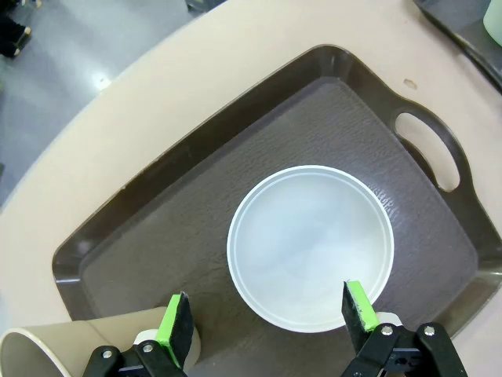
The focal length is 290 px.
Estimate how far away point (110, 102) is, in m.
0.316
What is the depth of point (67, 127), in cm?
32.5
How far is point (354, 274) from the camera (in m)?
0.203
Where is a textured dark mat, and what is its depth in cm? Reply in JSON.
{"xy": [313, 133], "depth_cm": 25.7}
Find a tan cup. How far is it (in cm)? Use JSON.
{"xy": [32, 353], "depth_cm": 12.1}
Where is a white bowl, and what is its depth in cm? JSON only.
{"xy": [310, 243], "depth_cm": 23.2}
